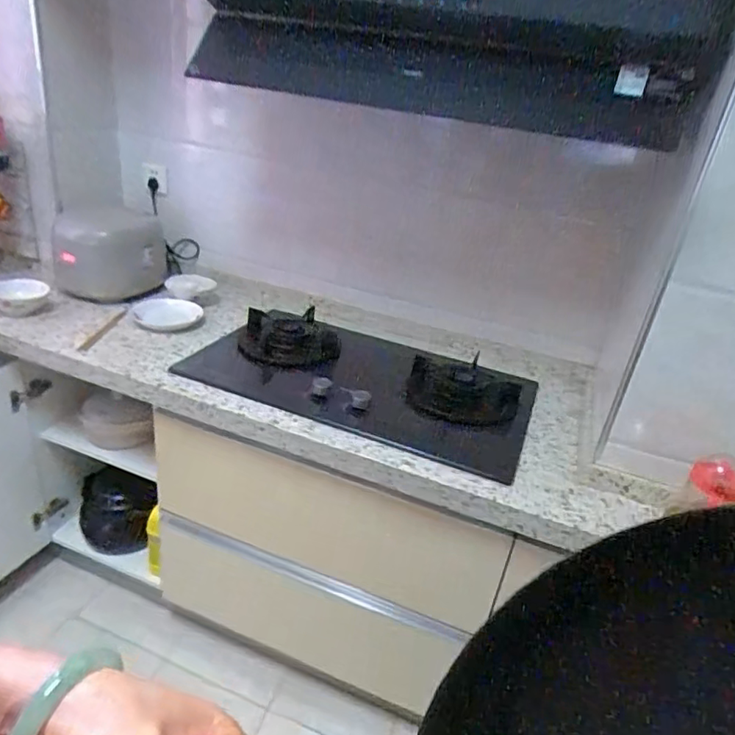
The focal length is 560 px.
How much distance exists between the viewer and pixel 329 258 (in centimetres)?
160.1

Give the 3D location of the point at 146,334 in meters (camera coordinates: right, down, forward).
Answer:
(-0.525, -0.079, 1.330)

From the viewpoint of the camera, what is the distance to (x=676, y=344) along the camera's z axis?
94.7cm

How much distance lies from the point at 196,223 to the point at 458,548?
1.191 m

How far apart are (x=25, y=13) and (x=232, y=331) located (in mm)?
889

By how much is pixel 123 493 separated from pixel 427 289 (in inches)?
40.00

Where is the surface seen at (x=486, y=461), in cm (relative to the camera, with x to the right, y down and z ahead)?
(25.1, 20.0, 118.5)

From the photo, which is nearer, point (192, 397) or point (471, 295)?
point (192, 397)

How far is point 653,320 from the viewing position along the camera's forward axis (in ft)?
3.040

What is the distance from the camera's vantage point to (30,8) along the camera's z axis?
4.331ft

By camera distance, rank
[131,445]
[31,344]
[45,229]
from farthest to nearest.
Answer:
1. [45,229]
2. [131,445]
3. [31,344]

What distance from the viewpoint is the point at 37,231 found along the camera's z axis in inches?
60.31

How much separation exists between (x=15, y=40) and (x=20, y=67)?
0.194ft

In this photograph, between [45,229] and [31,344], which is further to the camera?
[45,229]

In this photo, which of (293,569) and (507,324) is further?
(507,324)

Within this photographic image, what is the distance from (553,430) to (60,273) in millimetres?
1313

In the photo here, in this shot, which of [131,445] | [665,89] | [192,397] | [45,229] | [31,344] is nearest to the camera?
[665,89]

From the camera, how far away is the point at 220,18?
3.420 ft

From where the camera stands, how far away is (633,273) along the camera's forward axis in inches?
49.19

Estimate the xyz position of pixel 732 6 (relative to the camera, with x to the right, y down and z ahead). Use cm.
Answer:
(51.3, -50.8, 78.7)

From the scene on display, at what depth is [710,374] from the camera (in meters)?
0.979

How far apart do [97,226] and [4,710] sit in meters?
1.407

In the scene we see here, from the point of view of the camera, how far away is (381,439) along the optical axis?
1.072m
